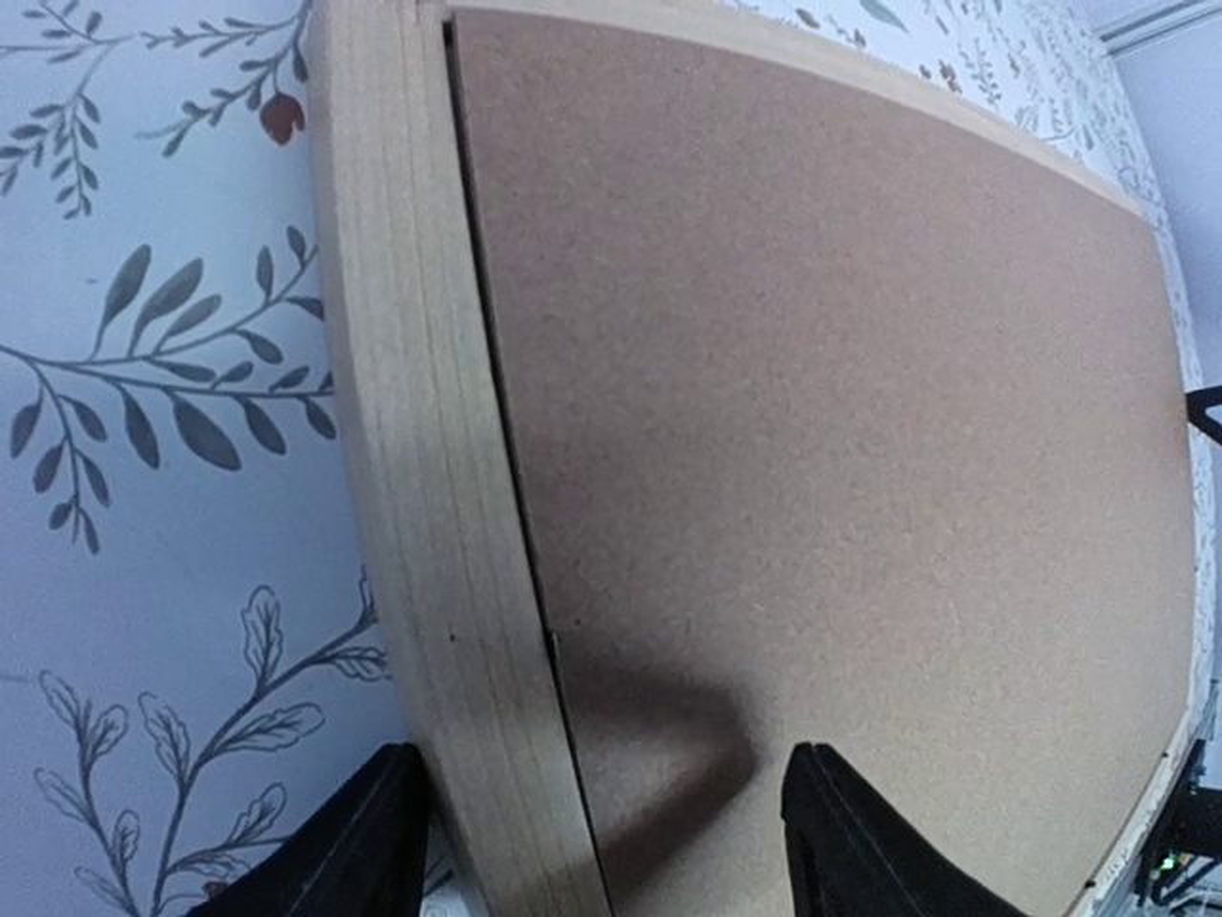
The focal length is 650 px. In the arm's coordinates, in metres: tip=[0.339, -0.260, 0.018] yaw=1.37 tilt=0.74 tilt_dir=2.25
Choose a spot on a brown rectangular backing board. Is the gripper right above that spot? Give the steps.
Brown rectangular backing board: at (842, 381)
Spot straight below the gripper: (582, 762)
Gap right in the picture ≈ 0.065 m
Gap up in the picture ≈ 0.072 m
Picture right, in the arm's axes = (cos(yaw), sin(yaw)) = (cos(1.37), sin(1.37)) = (0.199, 0.980)
Picture up, in the arm's axes = (-sin(yaw), cos(yaw)) = (-0.980, 0.199)
Move = gap right × picture right + gap up × picture up = 0.065 × (0.199, 0.980) + 0.072 × (-0.980, 0.199) = (-0.058, 0.078) m
Target = tip + move = (0.339, -0.260) + (-0.058, 0.078) = (0.281, -0.182) m
Distance to move = √((-0.058)² + 0.078²) = 0.097 m
Lined up (within 0.02 m)? 0.097 ≥ 0.02, so no
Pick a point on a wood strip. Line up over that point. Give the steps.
Wood strip: at (409, 348)
Spot straight below the gripper: (582, 762)
Gap right in the picture ≈ -0.029 m
Gap up in the picture ≈ 0.068 m
Picture right, in the arm's axes = (cos(yaw), sin(yaw)) = (cos(1.37), sin(1.37)) = (0.199, 0.980)
Picture up, in the arm's axes = (-sin(yaw), cos(yaw)) = (-0.980, 0.199)
Move = gap right × picture right + gap up × picture up = -0.029 × (0.199, 0.980) + 0.068 × (-0.980, 0.199) = (-0.072, -0.015) m
Target = tip + move = (0.339, -0.260) + (-0.072, -0.015) = (0.267, -0.275) m
Distance to move = √((-0.072)² + (-0.015)²) = 0.074 m
Lined up before moving (within 0.02 m)? 0.074 ≥ 0.02, so no
